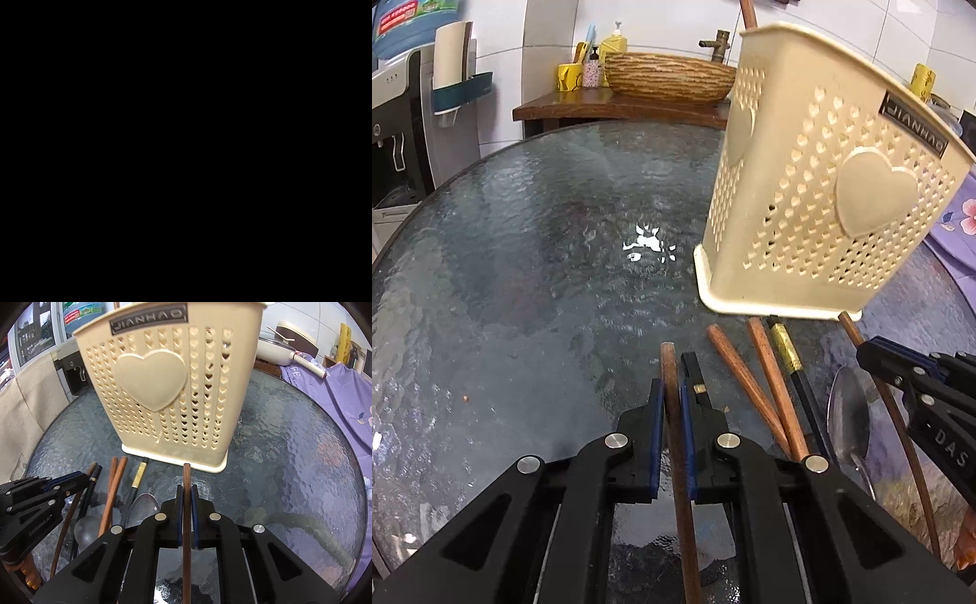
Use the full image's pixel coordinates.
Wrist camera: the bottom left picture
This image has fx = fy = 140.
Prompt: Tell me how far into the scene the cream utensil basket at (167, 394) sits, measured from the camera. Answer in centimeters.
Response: 9.4 cm

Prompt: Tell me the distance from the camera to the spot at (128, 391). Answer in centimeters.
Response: 9.9 cm

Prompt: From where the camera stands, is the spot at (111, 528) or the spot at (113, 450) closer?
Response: the spot at (111, 528)

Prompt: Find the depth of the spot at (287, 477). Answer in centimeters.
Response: 14.5 cm

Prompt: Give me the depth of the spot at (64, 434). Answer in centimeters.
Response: 21.6 cm

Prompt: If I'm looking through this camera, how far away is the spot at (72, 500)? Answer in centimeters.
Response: 13.0 cm

